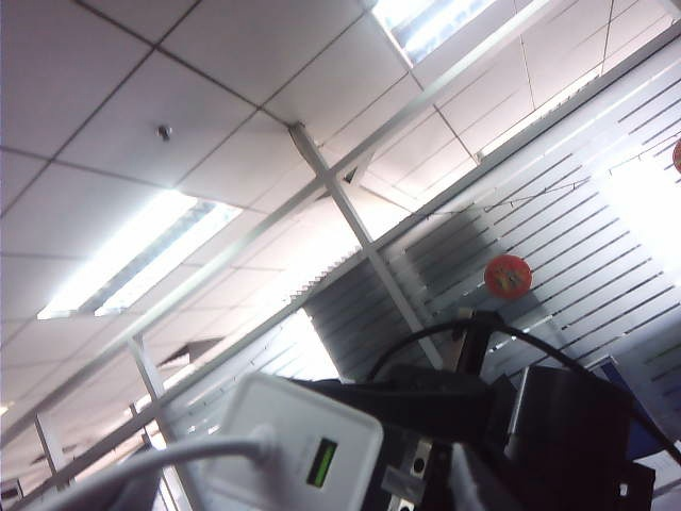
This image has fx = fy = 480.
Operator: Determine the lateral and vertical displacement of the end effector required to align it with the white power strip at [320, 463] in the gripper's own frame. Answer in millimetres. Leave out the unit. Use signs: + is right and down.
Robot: 1, 30
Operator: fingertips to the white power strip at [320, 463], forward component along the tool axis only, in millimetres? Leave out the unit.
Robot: 20
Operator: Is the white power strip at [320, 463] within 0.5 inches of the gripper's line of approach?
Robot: no
